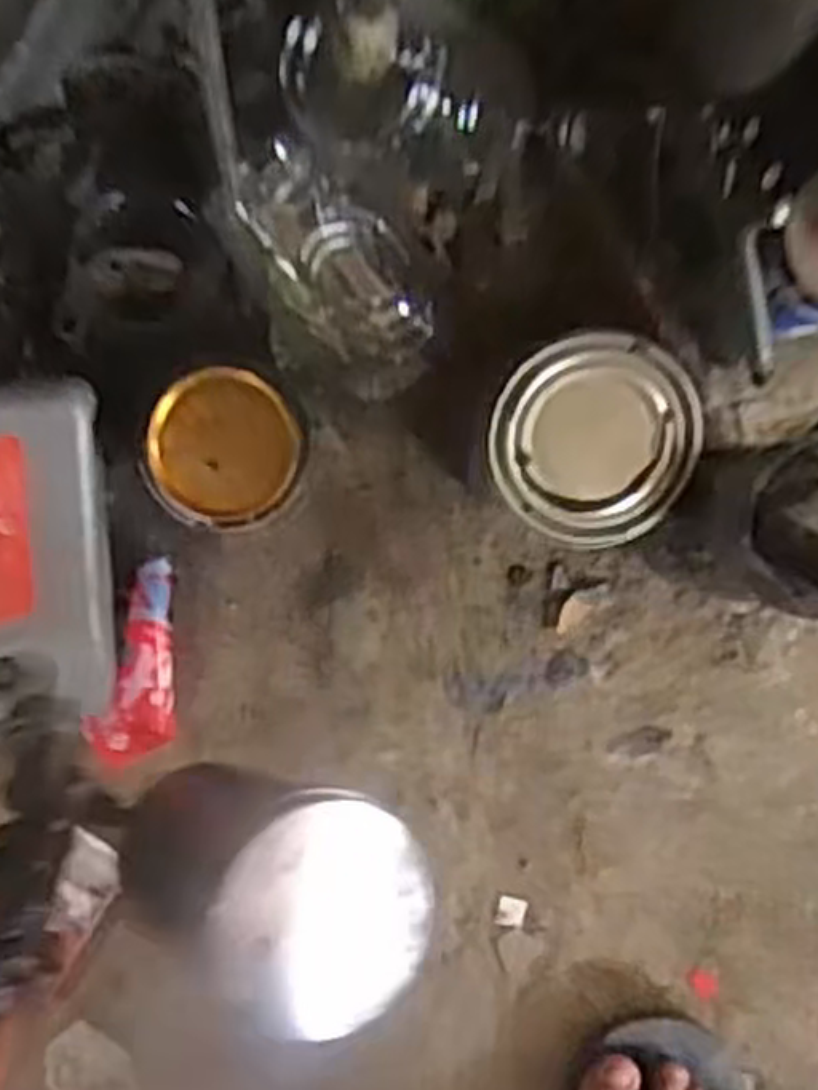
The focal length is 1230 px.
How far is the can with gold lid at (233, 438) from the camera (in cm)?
73.5
